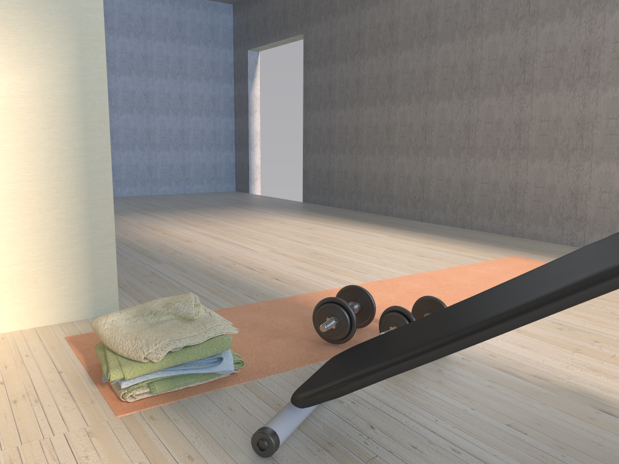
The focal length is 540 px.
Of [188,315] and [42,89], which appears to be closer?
[188,315]

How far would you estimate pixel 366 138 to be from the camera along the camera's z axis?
5725mm

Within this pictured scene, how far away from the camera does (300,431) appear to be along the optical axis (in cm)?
137

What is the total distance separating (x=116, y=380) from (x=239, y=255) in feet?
6.64

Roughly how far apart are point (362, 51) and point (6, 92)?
14.0 feet

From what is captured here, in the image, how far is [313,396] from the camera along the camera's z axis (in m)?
1.25

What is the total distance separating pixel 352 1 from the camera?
5.71 metres

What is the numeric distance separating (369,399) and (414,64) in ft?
13.6

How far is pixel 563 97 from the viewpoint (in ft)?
12.8

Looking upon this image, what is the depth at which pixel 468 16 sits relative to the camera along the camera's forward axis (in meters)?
4.51

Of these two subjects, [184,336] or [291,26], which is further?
[291,26]

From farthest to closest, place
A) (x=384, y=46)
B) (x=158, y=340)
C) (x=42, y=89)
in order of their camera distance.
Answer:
(x=384, y=46) → (x=42, y=89) → (x=158, y=340)

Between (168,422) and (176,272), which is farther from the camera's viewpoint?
(176,272)

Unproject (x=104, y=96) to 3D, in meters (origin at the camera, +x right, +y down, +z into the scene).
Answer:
(-0.83, -0.54, 2.16)

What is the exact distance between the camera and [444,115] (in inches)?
190

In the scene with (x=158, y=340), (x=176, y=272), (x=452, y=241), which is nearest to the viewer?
(x=158, y=340)

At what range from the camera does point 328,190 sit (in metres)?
6.36

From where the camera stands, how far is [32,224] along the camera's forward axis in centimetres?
207

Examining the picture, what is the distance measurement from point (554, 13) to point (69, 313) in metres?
3.77

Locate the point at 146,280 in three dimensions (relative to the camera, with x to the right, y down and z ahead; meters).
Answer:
(-0.87, 0.26, 2.87)

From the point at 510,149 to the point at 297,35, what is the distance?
135 inches

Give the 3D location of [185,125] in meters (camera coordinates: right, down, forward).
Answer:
(-1.80, -1.55, 7.78)

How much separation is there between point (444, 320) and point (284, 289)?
5.02ft
